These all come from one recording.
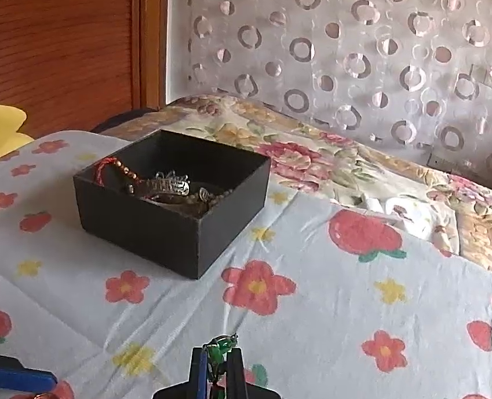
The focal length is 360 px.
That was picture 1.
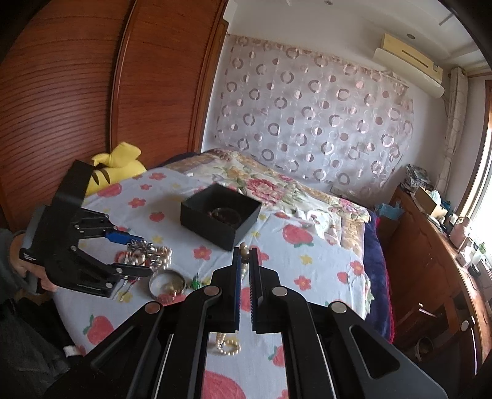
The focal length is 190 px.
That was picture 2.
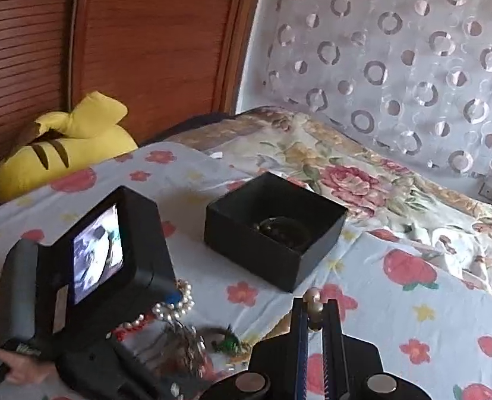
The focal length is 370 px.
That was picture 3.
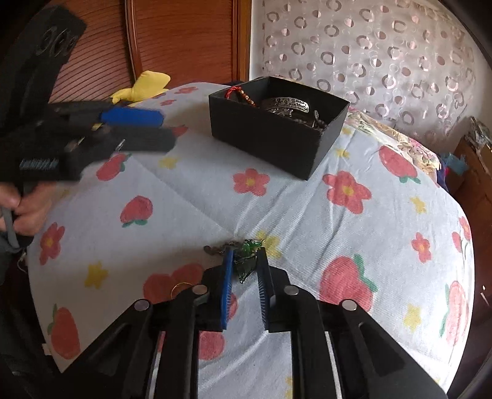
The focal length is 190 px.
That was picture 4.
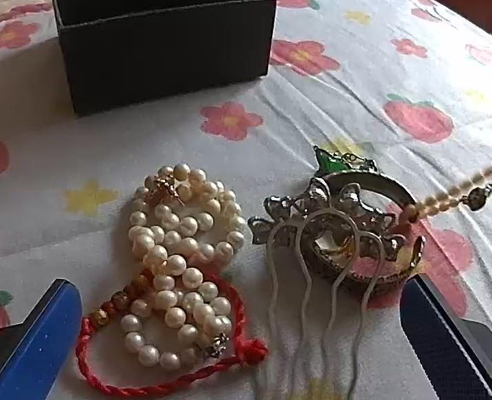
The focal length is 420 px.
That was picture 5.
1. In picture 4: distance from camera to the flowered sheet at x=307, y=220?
The flowered sheet at x=307, y=220 sits 0.150 m from the camera.
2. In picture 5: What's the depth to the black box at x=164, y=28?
The depth of the black box at x=164, y=28 is 0.213 m.
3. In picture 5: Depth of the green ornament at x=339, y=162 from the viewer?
The depth of the green ornament at x=339, y=162 is 0.216 m.
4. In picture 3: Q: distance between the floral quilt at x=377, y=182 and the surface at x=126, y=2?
The vector from the floral quilt at x=377, y=182 to the surface at x=126, y=2 has a length of 1.068 m.
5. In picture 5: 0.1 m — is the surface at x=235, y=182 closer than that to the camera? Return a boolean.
False
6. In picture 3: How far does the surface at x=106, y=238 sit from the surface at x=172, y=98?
As the crow flies, the surface at x=172, y=98 to the surface at x=106, y=238 is 1.211 m.
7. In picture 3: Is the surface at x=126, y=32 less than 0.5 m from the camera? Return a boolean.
False
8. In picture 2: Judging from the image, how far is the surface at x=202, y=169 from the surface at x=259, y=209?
The segment joining the surface at x=202, y=169 and the surface at x=259, y=209 has a length of 0.859 m.
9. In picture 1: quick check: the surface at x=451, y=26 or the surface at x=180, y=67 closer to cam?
When the surface at x=451, y=26 and the surface at x=180, y=67 are compared by distance to the camera, the closer is the surface at x=451, y=26.
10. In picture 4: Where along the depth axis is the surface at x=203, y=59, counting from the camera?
Seen from the camera, the surface at x=203, y=59 lies at a depth of 0.830 m.
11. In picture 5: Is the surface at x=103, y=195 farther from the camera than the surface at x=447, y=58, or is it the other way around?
Comparing the surface at x=447, y=58 and the surface at x=103, y=195, the more distant object is the surface at x=447, y=58.
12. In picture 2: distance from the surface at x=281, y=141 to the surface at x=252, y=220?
From the surface at x=281, y=141 to the surface at x=252, y=220 it is 1.870 m.
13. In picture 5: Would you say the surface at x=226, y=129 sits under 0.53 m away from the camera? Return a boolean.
True
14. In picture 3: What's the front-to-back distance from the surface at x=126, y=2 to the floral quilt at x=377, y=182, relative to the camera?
Relative to the surface at x=126, y=2, the floral quilt at x=377, y=182 is further back by 0.341 m.
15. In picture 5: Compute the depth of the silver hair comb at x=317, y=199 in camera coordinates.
Looking through the camera, the silver hair comb at x=317, y=199 is about 0.170 m away.
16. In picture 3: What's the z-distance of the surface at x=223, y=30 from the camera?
Seen from the camera, the surface at x=223, y=30 lies at a depth of 1.381 m.
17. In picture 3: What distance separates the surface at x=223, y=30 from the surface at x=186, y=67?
Between the surface at x=223, y=30 and the surface at x=186, y=67, the distance is 0.236 m.
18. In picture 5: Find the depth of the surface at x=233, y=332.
The distance from the camera to the surface at x=233, y=332 is 0.150 m.
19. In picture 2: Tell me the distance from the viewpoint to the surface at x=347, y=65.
The scene depth at the surface at x=347, y=65 is 1.358 m.
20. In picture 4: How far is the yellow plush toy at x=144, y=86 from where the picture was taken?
The distance from the camera to the yellow plush toy at x=144, y=86 is 0.505 m.
